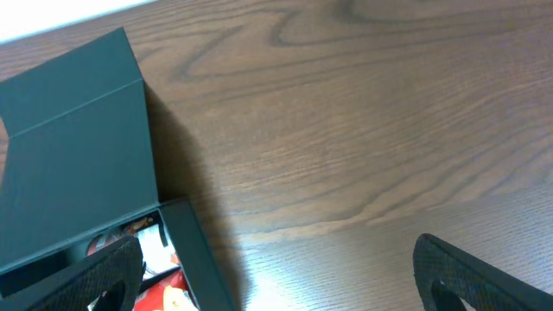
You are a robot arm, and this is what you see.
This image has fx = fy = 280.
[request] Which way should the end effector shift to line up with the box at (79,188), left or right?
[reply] left
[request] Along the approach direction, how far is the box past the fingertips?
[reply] 7.7 inches
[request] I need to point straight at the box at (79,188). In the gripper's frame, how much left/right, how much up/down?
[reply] left: 8.7 inches, down: 3.7 inches
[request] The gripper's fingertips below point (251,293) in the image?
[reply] no
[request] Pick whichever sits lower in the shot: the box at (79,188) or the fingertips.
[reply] the fingertips
